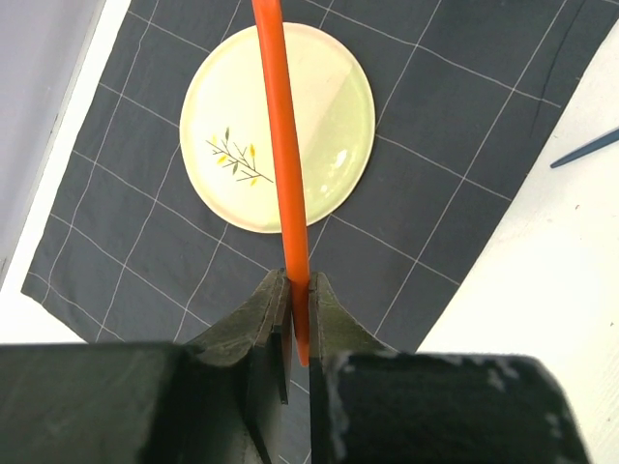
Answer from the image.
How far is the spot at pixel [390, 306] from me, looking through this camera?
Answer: 14.6in
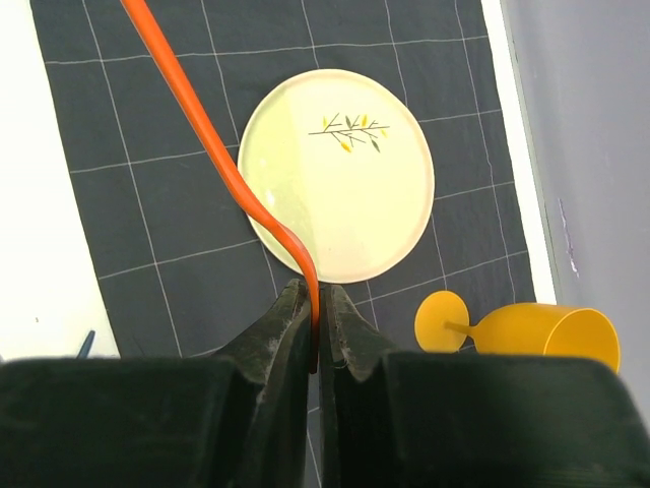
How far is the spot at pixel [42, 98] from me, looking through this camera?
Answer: 12.3in
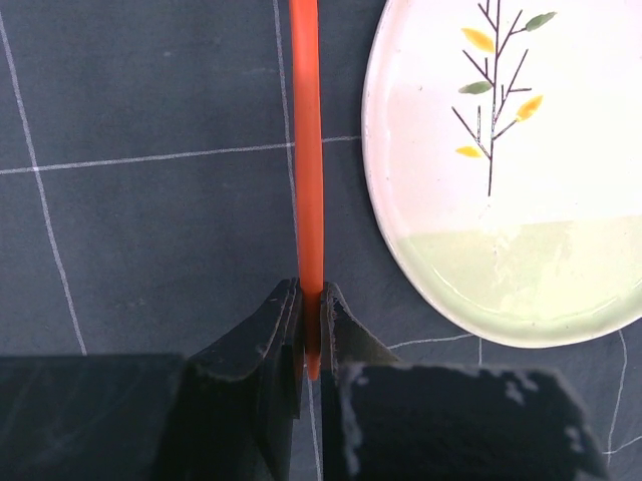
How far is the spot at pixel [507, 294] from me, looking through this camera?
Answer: 7.4in
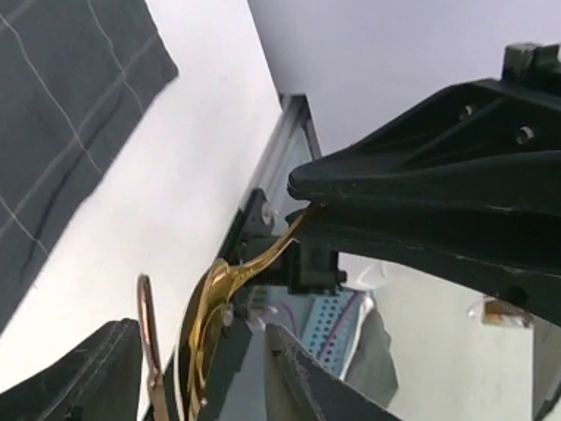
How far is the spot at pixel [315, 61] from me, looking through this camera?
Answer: 32.7in
